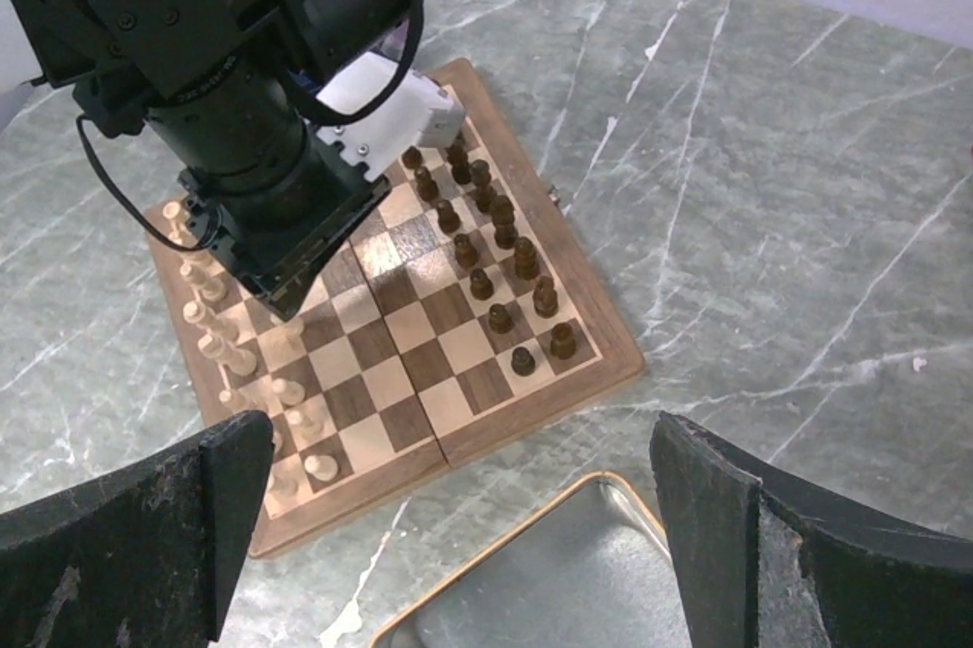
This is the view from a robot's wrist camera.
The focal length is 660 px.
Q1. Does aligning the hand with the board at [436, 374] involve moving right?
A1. Nope

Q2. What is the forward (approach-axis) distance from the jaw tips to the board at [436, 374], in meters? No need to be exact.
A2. 0.19

